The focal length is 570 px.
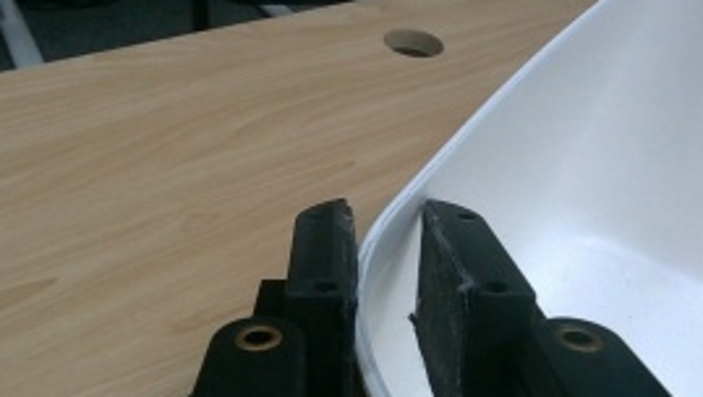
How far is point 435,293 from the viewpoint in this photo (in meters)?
0.09

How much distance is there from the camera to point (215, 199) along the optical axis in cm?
30.7

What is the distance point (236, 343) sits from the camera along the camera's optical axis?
0.228ft

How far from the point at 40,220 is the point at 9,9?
161.4cm

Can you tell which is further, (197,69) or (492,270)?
(197,69)

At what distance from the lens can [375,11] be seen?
1.685ft

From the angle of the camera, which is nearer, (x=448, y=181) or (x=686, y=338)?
(x=448, y=181)

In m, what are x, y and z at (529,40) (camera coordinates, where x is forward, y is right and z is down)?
(0.506, 0.153, -0.136)

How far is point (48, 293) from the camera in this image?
0.25 meters

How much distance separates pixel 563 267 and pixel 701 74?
102mm

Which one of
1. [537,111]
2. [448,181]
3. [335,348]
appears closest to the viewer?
[335,348]

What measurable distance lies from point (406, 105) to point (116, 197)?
20.4 centimetres

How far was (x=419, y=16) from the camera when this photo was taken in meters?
0.52

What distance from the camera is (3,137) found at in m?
0.33

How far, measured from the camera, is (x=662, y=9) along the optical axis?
0.24 meters

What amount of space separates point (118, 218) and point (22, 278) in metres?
0.05

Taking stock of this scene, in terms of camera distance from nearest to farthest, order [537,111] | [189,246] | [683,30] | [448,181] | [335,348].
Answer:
[335,348] < [448,181] < [537,111] < [683,30] < [189,246]

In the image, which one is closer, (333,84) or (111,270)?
(111,270)

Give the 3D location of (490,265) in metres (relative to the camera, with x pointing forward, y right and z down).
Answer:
(0.084, 0.020, 0.010)

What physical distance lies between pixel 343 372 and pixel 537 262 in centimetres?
21.7

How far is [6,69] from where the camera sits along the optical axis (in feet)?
4.78

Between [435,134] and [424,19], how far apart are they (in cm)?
17.7

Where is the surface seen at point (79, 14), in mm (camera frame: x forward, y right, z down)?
(1717, -823, -556)
